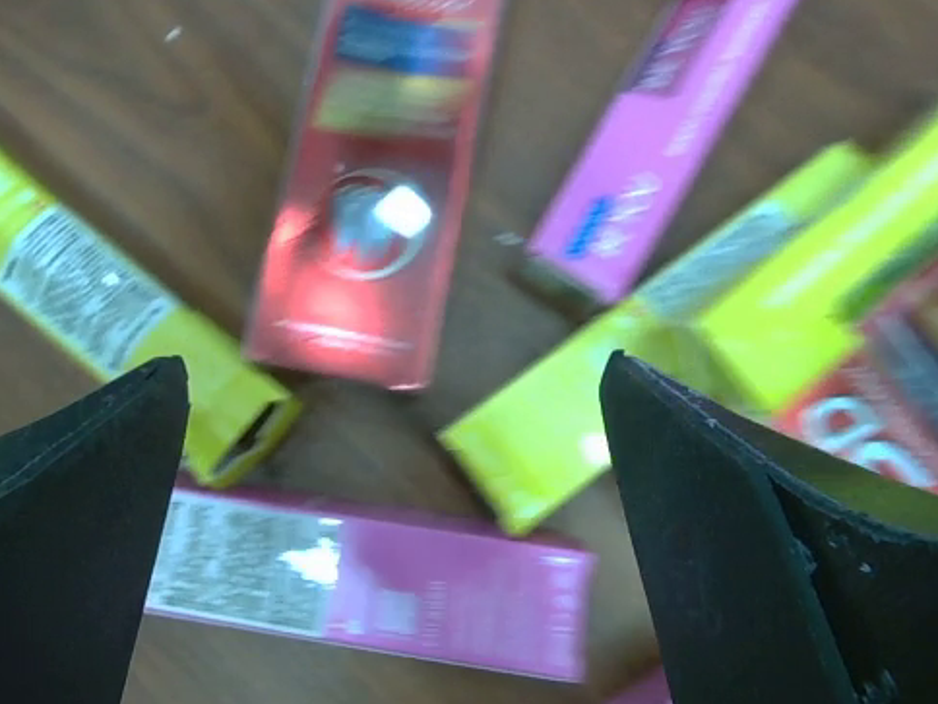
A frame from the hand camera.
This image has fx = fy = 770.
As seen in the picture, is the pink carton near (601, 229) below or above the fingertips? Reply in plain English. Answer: The pink carton near (601, 229) appears above the fingertips in the picture.
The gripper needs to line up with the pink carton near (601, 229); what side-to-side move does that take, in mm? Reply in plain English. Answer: I need to move sideways to line up with the pink carton near (601, 229), and the move is 64 millimetres right.
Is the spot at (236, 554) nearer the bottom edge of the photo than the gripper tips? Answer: Yes.
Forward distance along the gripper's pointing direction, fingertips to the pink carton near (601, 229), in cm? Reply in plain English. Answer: The approach-axis offset between the TCP and the pink carton near (601, 229) is 8.1 centimetres.
